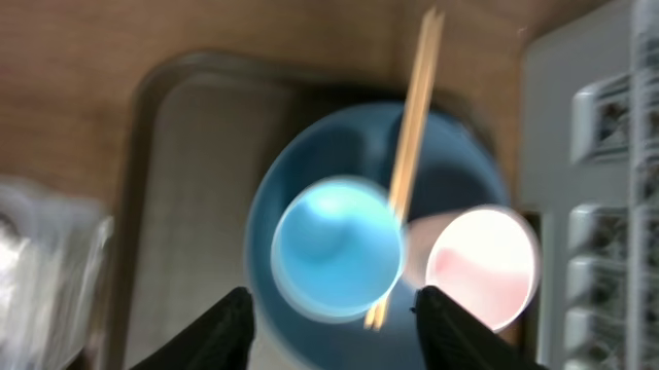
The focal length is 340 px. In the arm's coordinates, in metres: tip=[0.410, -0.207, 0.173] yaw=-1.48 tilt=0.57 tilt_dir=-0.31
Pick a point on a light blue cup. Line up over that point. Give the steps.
Light blue cup: at (337, 257)
Where the gripper would land: (288, 255)
Offset right in the picture ≈ 0.038 m
Offset up in the picture ≈ -0.006 m
Picture right, in the arm's axes = (cos(yaw), sin(yaw)) = (cos(-1.48), sin(-1.48)) = (0.091, -0.996)
Picture up, in the arm's axes = (-sin(yaw), cos(yaw)) = (0.996, 0.091)
Move = offset right * picture right + offset up * picture up = 0.038 * (0.091, -0.996) + (-0.006) * (0.996, 0.091) = (-0.003, -0.038) m
New position = tip + move = (0.410, -0.207) + (-0.003, -0.038) = (0.407, -0.245) m
Length of the move = sqrt((-0.003)^2 + (-0.038)^2) = 0.038 m
Lined up already (within 0.02 m)? 0.038 >= 0.02, so no
